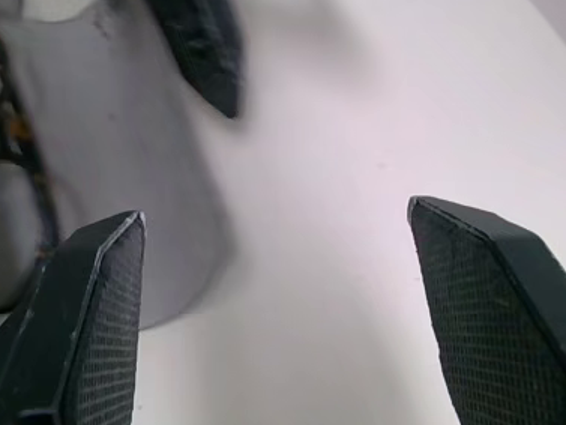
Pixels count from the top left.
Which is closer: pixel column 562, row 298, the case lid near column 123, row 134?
Pixel column 562, row 298
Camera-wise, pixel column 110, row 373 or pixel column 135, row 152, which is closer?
Pixel column 110, row 373
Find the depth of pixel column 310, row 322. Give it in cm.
23.7 centimeters
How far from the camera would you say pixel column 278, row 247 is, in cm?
25.0 centimeters
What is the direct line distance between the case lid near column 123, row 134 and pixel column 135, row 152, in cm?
1.0 centimeters
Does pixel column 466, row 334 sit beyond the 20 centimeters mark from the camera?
No
